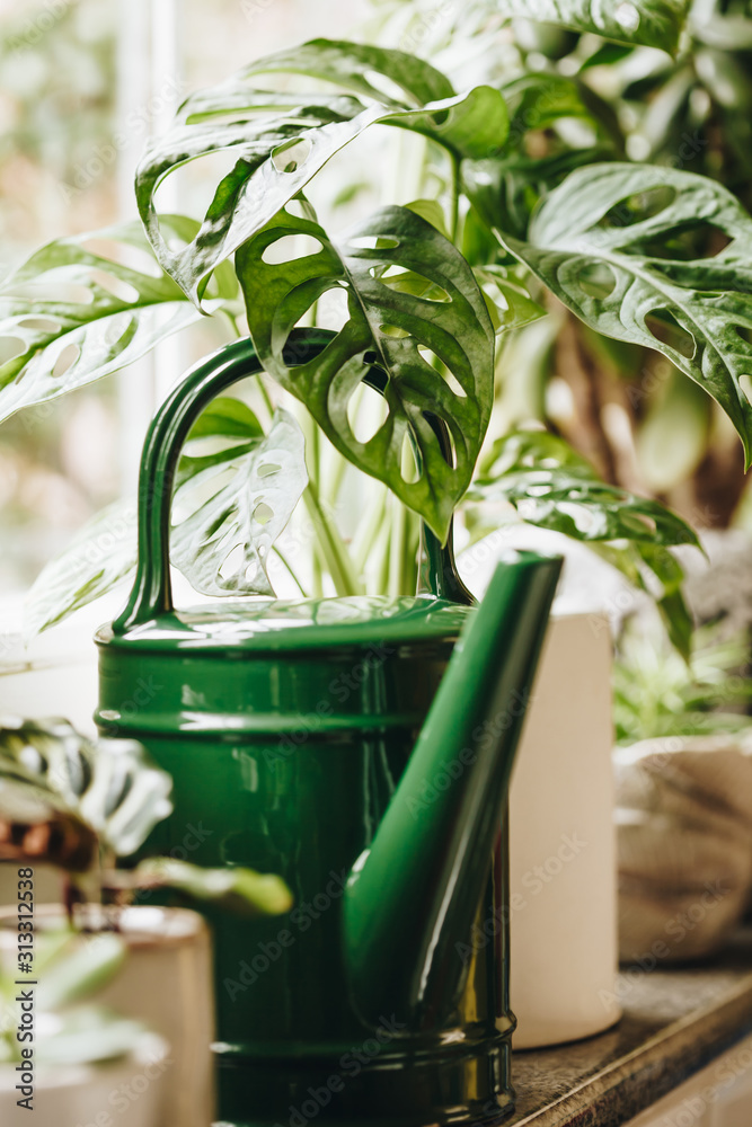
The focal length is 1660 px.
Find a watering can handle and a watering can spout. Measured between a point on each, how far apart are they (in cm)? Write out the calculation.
Watering can handle: pixel (167, 461), depth: about 59.4 cm
Watering can spout: pixel (445, 813), depth: about 55.1 cm
Difference across the image: about 15.5 cm
Depth difference = 59.4 - 55.1 = 4.3 cm
Distance = sqrt(difference across the image^2 + depth difference^2) = sqrt(15.5^2 + 4.3^2) = 16.1 cm
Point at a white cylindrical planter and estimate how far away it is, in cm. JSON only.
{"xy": [564, 843], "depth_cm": 73.6}
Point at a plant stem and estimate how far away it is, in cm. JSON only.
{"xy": [330, 546], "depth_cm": 70.1}
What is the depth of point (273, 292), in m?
0.578
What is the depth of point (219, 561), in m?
0.580
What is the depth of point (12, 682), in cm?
76.2
